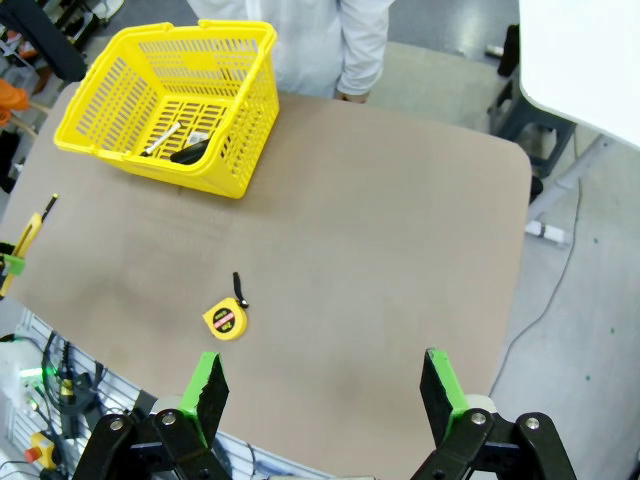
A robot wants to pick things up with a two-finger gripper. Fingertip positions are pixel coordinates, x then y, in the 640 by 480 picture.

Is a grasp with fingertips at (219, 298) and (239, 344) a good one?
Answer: Yes

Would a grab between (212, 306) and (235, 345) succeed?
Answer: Yes

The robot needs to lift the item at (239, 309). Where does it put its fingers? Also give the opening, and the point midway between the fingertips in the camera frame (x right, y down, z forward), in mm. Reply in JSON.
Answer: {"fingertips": [[228, 346], [235, 293]], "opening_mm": 83, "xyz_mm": [-137, 109, 548]}

